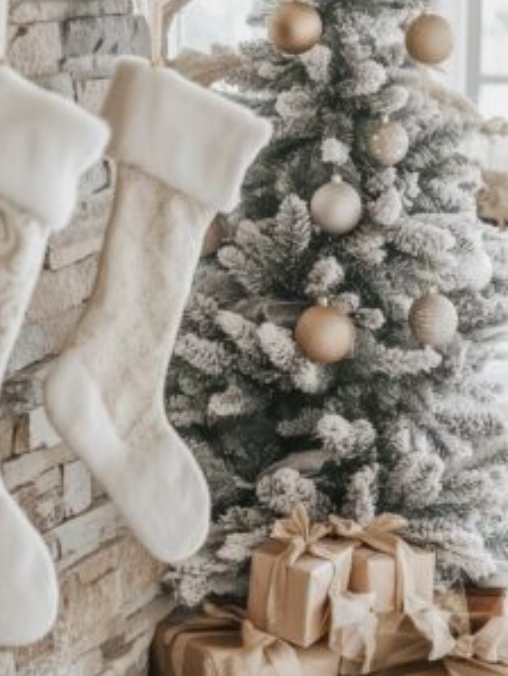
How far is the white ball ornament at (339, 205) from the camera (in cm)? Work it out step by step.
Opposite edges: (336, 175), (335, 235)
Physical size ≈ 8.9 cm
Size in pixels = √((336 − 335)² + (235 − 175)²) = 60 px
Focal length ≈ 1690 px
Depth = focal length × physical size / size in pixels = 1690 × 8.9 / 60 = 250.7 cm
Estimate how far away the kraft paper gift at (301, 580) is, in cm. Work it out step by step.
Opposite edges: (330, 521), (279, 640)
Physical size ≈ 18.6 cm
Size in pixels = √((330 − 279)² + (640 − 521)²) = 129 px
Depth = focal length × physical size / size in pixels = 1690 × 18.6 / 129 = 243.7 cm
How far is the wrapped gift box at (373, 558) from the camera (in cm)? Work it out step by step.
Opposite edges: (334, 519), (432, 601)
Physical size ≈ 18.8 cm
Size in pixels = √((432 − 334)² + (601 − 519)²) = 128 px
Depth = focal length × physical size / size in pixels = 1690 × 18.8 / 128 = 248.2 cm
